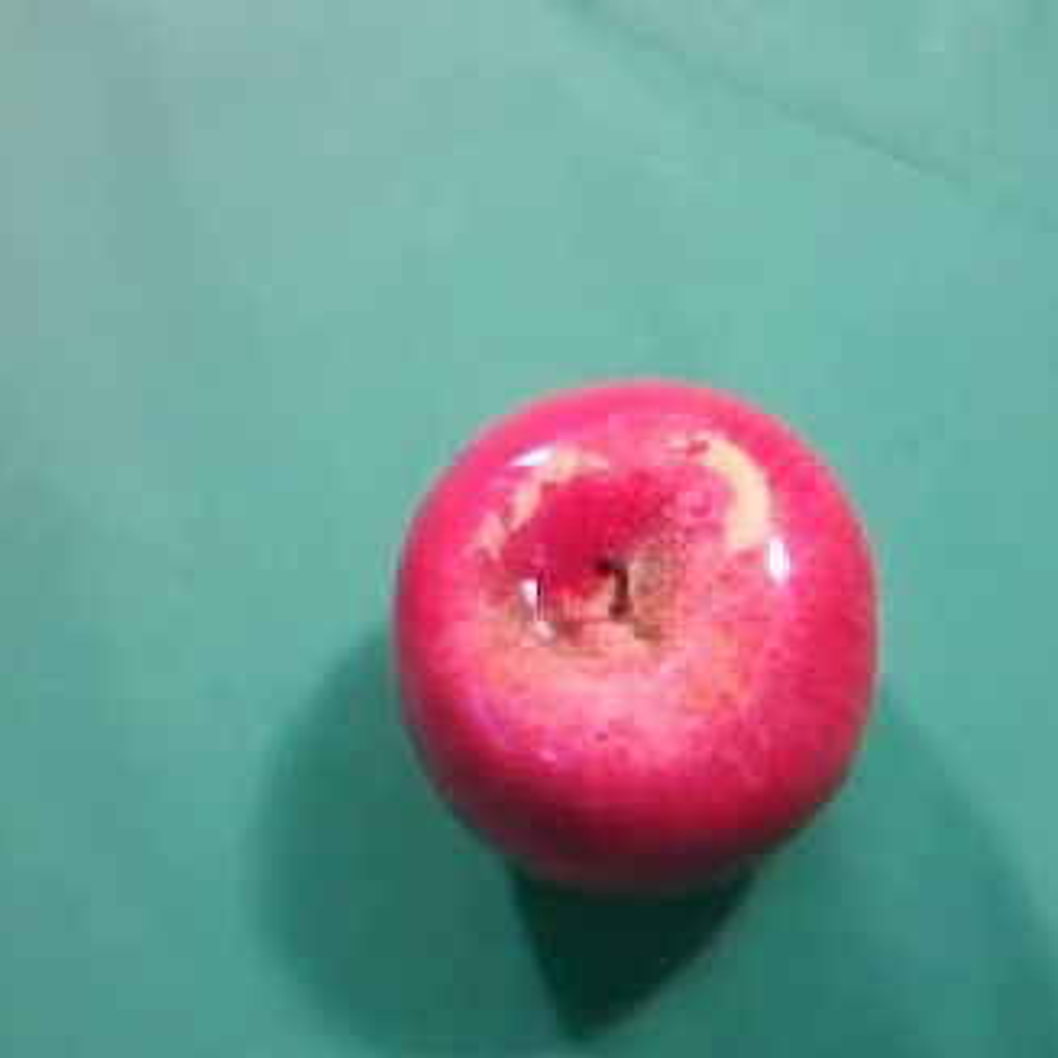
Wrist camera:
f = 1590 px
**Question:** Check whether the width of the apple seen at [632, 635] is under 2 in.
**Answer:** nope

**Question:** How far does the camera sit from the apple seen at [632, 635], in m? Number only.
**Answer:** 0.229

